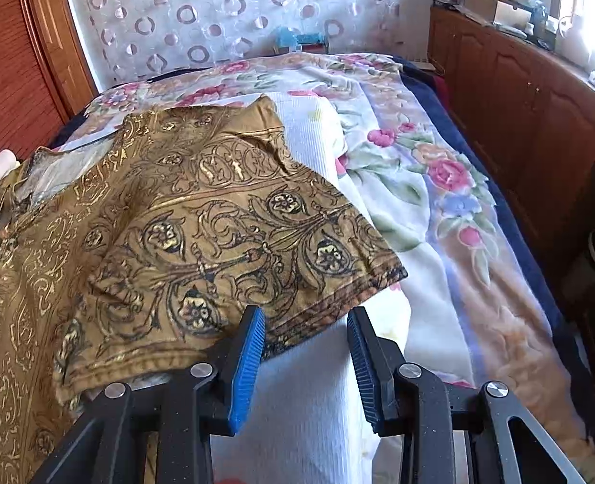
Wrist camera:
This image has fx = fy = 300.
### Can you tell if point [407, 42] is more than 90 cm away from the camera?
Yes.

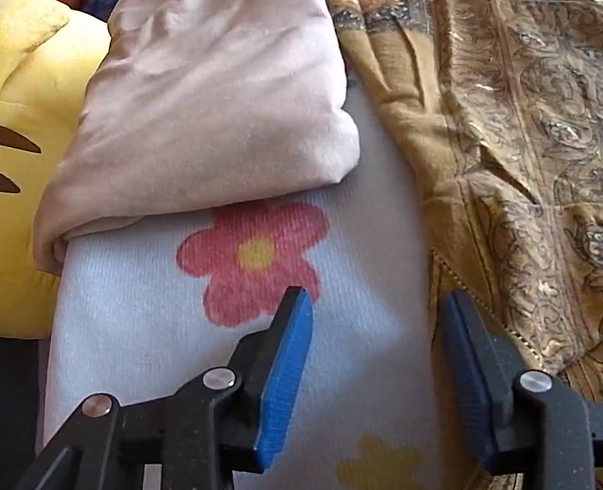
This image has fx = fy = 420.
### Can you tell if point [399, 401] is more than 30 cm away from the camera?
No.

